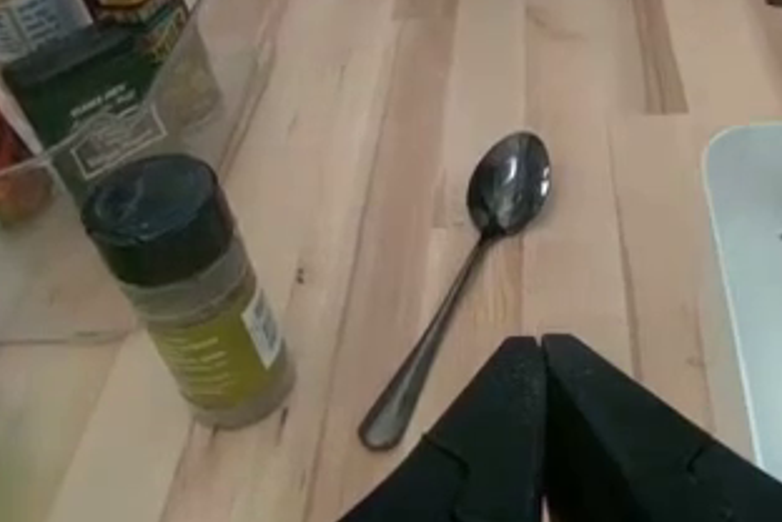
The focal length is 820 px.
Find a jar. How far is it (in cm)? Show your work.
Pixel: (159, 219)
Endpoints: (144, 319), (246, 259)
Size in the image = sqrt((246 - 144)^2 + (319 - 259)^2) = 118 px
Real size ≈ 4.0 cm
Distance = focal length * real size / size in the image = 820 * 4.0 / 118 = 27.8 cm
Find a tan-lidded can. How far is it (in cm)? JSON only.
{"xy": [21, 6], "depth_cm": 40.5}
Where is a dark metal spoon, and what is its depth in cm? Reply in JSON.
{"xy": [510, 186], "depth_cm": 38.1}
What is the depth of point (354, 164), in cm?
43.1
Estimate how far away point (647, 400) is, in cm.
8.4
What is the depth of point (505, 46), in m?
0.499
